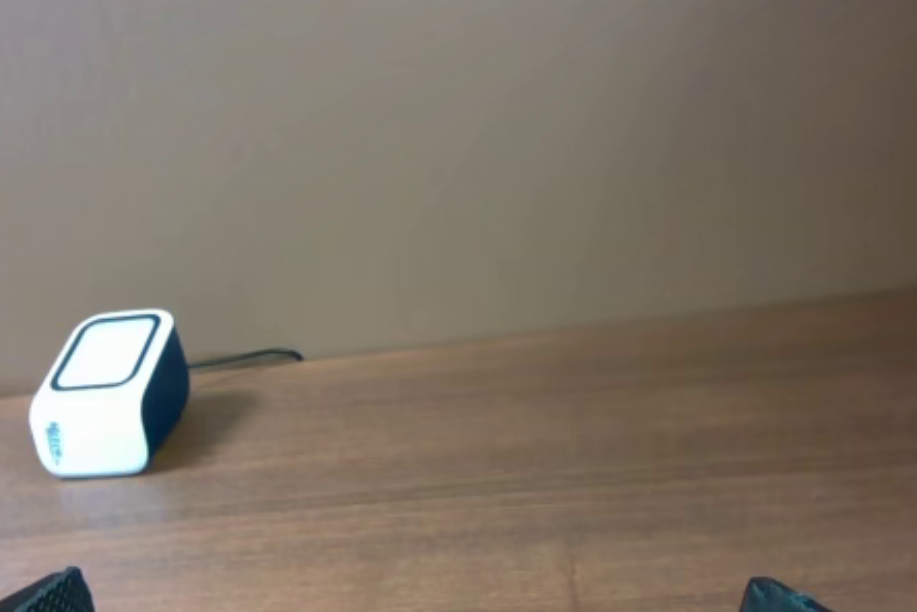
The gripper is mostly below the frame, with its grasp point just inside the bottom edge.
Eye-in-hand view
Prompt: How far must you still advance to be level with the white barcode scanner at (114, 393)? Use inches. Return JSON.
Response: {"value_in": 14.0}

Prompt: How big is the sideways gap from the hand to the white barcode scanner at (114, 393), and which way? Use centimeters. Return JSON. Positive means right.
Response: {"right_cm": -21.8}

